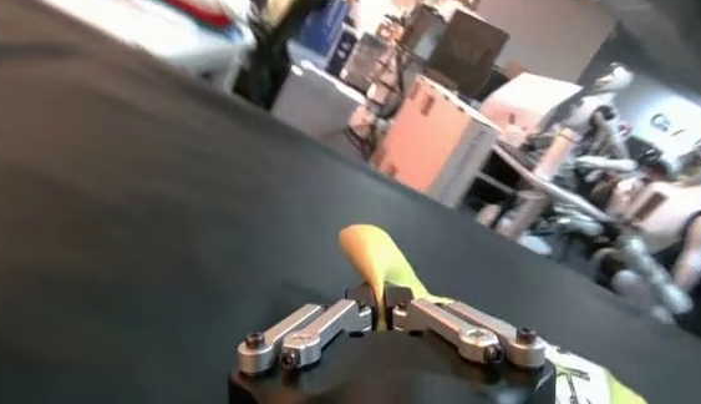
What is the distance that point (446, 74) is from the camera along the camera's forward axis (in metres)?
2.165

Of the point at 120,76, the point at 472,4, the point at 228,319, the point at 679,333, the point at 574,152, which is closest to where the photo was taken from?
the point at 228,319

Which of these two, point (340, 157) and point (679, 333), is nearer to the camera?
point (340, 157)

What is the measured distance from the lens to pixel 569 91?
2.247 m

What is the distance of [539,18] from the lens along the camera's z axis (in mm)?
7472

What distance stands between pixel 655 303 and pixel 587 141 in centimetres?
129.6

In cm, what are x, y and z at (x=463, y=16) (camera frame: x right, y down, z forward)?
(59.4, -96.5, 209.7)

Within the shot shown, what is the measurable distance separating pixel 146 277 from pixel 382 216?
276 mm

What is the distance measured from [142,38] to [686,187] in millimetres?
2210

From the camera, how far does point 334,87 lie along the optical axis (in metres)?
5.482

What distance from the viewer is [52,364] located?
17.0 centimetres

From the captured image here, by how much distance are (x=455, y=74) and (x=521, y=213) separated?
36.10 inches

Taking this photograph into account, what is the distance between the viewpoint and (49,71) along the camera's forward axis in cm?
37.1

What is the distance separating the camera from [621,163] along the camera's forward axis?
253.2cm

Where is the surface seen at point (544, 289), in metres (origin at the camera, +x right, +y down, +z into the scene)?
(0.250, 0.113, 0.519)

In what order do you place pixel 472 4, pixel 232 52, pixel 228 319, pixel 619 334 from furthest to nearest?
pixel 472 4
pixel 232 52
pixel 619 334
pixel 228 319

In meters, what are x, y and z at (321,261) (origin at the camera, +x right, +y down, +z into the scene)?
(-0.023, 0.047, 0.331)

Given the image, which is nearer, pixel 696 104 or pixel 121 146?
pixel 121 146

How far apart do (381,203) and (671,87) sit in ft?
30.783

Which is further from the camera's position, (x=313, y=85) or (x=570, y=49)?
(x=570, y=49)

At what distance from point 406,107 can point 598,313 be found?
1.306 m

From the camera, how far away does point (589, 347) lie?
442 mm

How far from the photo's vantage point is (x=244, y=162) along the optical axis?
1.345ft
